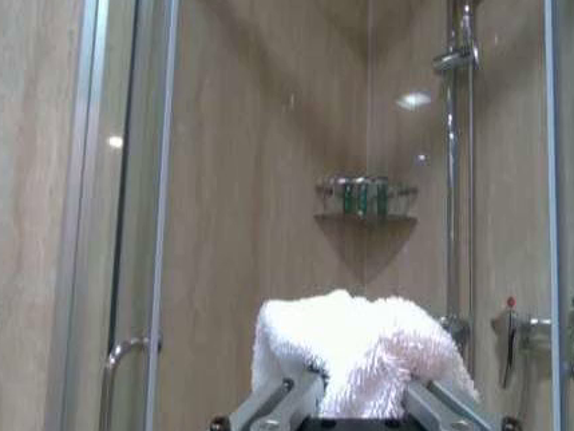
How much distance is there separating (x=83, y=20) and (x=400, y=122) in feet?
2.85

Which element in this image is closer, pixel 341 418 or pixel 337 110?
pixel 341 418

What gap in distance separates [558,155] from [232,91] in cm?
87.9

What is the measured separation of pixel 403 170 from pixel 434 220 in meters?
0.17

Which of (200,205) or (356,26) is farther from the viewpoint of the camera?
(356,26)

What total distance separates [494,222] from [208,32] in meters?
0.81

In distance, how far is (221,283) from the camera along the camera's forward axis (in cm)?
115.7

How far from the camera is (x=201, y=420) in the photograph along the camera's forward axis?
1.10 meters

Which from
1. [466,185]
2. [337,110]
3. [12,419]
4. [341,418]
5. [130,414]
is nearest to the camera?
[341,418]

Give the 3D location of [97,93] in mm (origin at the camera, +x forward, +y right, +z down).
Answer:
(1008, -418, -204)

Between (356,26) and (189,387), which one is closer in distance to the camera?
(189,387)

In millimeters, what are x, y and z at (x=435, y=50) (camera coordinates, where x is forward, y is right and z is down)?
(1240, 436, -365)

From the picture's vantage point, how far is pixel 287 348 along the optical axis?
18.9 cm

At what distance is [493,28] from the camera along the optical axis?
3.512ft

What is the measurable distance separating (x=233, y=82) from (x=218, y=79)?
0.04 m

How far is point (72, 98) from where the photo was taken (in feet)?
3.32

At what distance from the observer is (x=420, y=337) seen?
161 millimetres

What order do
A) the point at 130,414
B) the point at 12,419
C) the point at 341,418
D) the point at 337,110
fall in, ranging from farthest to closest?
1. the point at 337,110
2. the point at 12,419
3. the point at 130,414
4. the point at 341,418

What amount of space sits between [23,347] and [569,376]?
97.8 centimetres

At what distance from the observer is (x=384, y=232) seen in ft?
4.38

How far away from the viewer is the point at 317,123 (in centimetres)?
134.4

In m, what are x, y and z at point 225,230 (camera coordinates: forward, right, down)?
(1.173, -0.160, 0.029)

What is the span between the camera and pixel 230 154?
1191 millimetres
